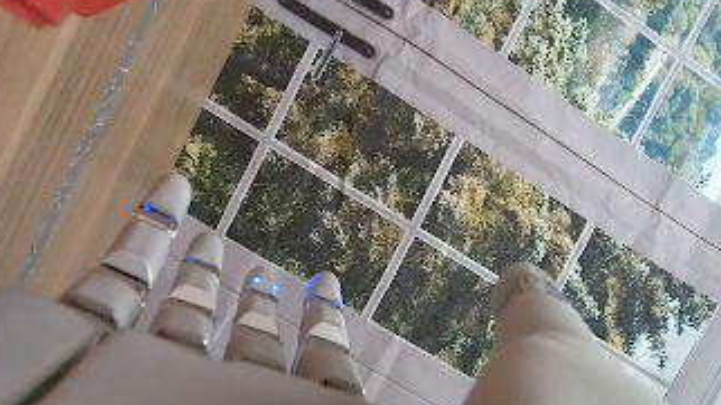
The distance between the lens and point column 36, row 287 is 34 cm.
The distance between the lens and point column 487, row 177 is 62 cm.
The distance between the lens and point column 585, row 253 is 64 cm.
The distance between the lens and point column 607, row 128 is 64 cm.
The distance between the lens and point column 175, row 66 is 41 cm.
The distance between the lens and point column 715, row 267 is 66 cm.
